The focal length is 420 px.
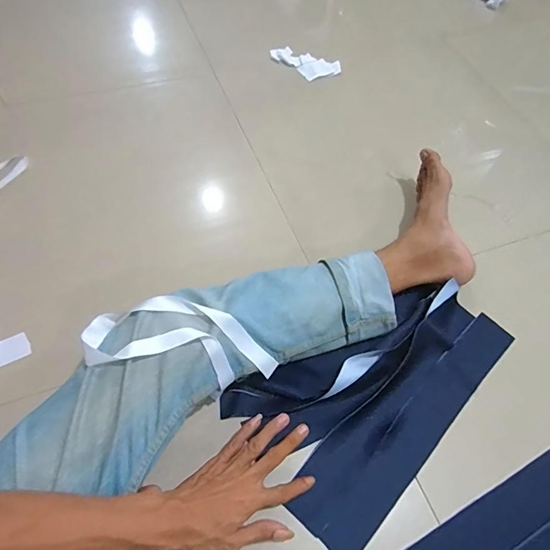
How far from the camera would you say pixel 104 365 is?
0.449 metres

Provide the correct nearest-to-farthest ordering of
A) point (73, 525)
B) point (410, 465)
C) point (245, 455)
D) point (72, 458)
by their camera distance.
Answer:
point (73, 525) → point (72, 458) → point (245, 455) → point (410, 465)

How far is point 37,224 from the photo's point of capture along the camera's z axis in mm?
691

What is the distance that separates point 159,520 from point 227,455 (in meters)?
0.099

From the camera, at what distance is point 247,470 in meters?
0.462

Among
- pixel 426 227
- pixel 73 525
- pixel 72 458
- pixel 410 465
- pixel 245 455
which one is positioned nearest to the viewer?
pixel 73 525

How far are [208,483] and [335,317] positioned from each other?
0.824ft

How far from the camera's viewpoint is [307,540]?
1.537 ft

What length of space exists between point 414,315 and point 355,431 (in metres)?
0.189

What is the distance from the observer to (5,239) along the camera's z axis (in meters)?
0.667

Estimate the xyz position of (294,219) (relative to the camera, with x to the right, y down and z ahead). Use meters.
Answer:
(0.032, -0.094, 0.713)

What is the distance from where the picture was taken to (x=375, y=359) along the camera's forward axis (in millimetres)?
569

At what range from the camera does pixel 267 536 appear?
43.9 cm

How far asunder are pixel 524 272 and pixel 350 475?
1.448 feet

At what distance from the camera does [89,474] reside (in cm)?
41.0

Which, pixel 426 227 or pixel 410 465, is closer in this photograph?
pixel 410 465

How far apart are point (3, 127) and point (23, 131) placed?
3.9cm

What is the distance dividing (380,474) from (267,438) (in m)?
0.150

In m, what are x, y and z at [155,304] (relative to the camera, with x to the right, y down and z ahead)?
(-0.138, 0.034, 0.487)

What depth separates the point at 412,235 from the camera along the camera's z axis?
0.637 m

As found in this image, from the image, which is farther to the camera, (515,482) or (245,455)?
(515,482)

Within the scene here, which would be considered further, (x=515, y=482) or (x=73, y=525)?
(x=515, y=482)

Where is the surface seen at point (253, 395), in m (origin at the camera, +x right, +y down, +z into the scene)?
(-0.028, 0.155, 0.537)
